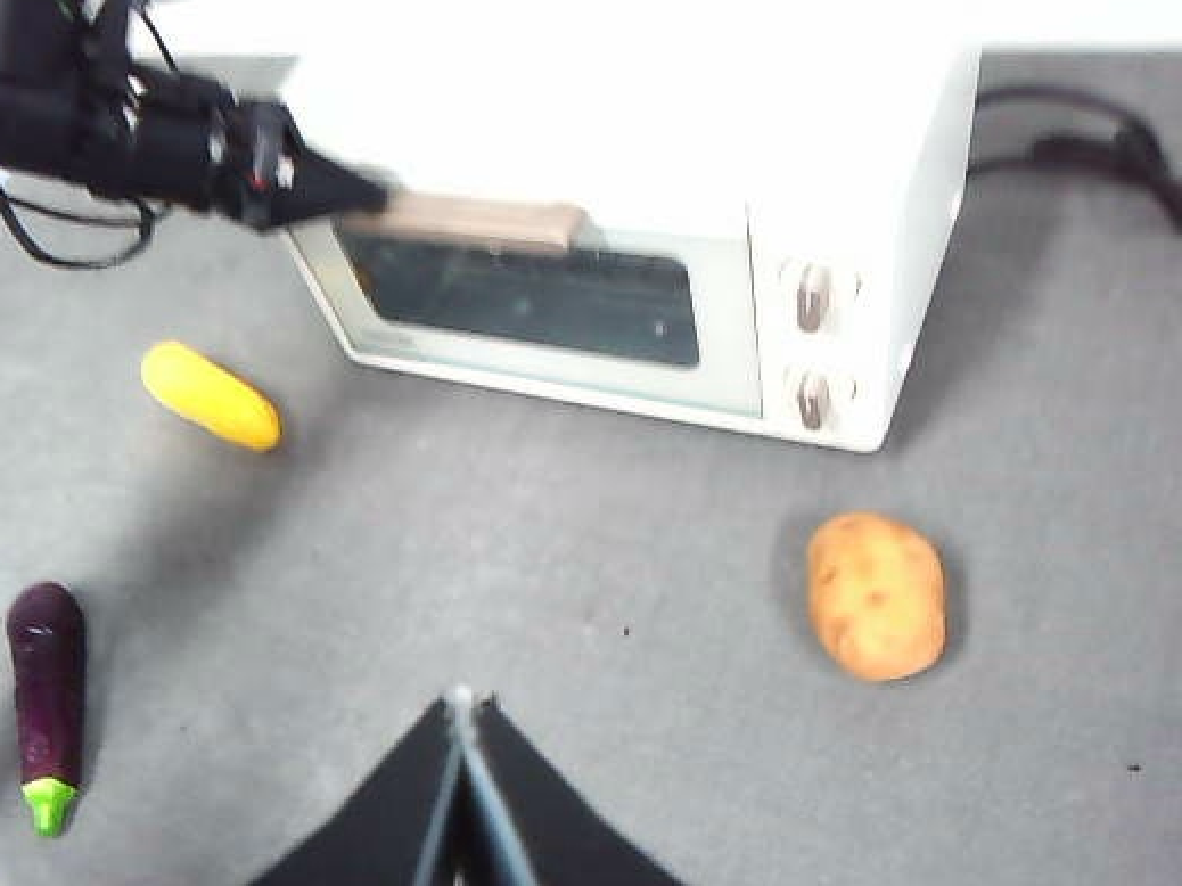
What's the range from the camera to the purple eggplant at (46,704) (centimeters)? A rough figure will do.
62 cm

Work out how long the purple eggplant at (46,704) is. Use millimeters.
159 mm

